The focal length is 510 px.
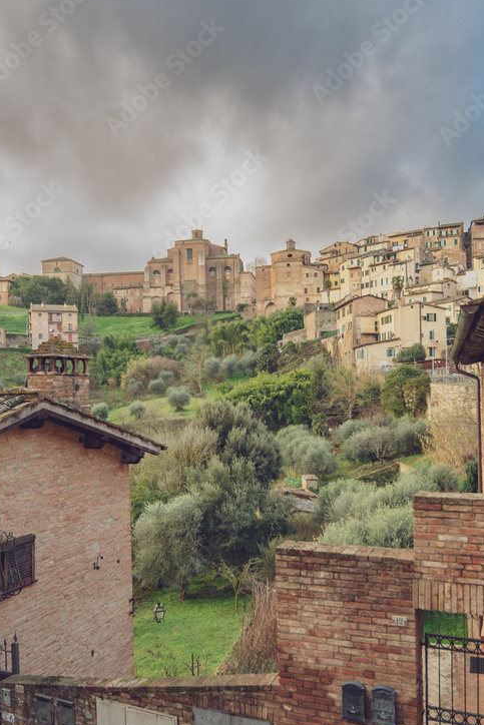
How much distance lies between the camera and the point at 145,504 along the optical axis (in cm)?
2106

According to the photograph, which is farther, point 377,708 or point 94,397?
point 94,397

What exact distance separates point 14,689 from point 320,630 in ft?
14.0

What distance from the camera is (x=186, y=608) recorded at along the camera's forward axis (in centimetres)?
1707

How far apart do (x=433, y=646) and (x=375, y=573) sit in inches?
41.9

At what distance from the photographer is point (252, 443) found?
22723 mm

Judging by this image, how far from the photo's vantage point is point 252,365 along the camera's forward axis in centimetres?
5849

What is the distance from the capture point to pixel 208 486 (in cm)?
1947

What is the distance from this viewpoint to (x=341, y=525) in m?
16.9

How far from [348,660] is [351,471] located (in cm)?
2761

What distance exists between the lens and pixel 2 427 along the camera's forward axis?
741cm

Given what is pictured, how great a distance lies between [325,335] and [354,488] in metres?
46.6

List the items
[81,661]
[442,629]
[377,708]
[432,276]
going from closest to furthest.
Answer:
[377,708] < [81,661] < [442,629] < [432,276]

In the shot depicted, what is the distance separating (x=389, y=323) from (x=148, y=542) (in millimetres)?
39492

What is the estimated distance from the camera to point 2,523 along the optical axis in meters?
7.66

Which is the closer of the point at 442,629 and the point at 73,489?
the point at 73,489

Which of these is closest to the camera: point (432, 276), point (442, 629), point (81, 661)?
point (81, 661)

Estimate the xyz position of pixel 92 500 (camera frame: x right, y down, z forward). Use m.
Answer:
(-2.84, 2.64, 9.53)

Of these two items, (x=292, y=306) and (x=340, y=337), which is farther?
(x=292, y=306)

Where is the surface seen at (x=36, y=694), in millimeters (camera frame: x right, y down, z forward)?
(-2553, 4123, 5988)

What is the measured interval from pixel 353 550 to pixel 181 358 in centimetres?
6063

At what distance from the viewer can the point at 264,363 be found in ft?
191

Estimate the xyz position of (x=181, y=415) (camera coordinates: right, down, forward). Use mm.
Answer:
(-5071, 4551, 42809)
